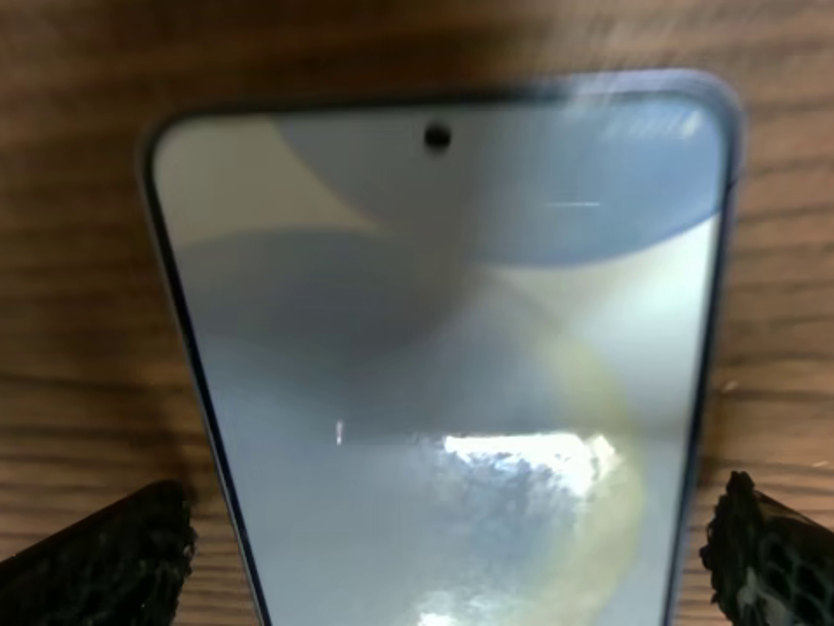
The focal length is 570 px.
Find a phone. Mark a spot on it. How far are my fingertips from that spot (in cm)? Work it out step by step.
Where the fingertips would meet: pixel (456, 514), depth ≈ 9.5 cm
Phone: pixel (443, 254), depth ≈ 8.4 cm
Ahead = object depth - fingertip depth = 8.4 - 9.5 = -1.1 cm
Right of the fingertips ≈ -0.2 cm
Down from the fingertips ≈ -4.3 cm
Total distance = √(ahead² + right² + down²) = √((-1.1)² + (-0.2)² + (-4.3)²) = 4.4 cm
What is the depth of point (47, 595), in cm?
6.4
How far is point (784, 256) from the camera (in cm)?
8.6
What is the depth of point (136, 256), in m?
0.082
